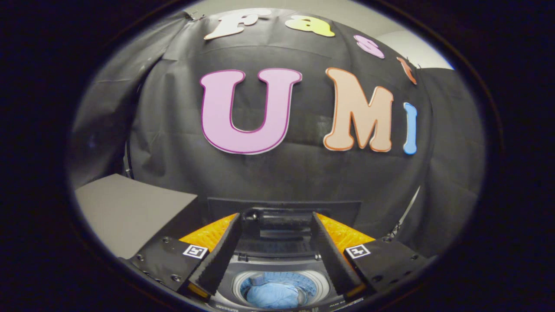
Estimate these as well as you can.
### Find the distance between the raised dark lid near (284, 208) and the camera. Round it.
24cm

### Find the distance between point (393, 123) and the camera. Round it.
40cm

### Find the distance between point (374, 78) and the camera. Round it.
35cm

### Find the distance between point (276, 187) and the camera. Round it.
40cm

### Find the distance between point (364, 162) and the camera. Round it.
42cm

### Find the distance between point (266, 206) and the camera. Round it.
24cm

